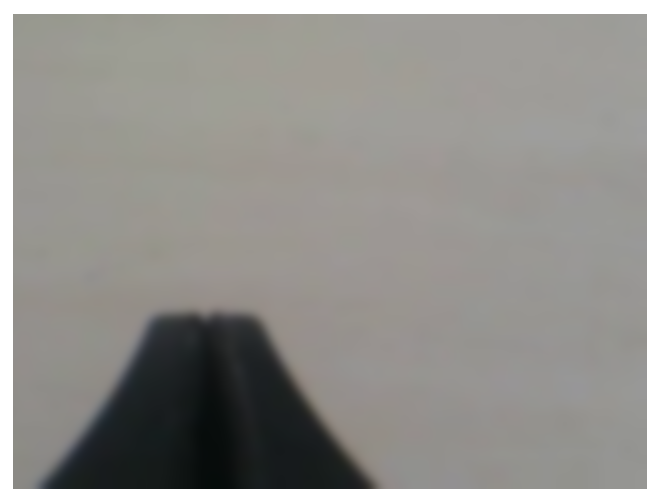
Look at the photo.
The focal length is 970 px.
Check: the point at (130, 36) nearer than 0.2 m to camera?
No

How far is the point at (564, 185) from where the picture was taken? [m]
Roughly 0.465 m

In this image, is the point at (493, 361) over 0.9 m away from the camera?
No

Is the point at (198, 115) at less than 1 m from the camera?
Yes

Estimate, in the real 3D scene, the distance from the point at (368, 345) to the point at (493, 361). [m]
Roughly 0.045 m

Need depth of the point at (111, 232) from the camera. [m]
Roughly 0.393 m

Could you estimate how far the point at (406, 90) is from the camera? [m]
Roughly 0.508 m

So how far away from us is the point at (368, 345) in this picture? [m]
Roughly 0.371 m

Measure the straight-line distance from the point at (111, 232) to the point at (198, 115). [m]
Roughly 0.095 m

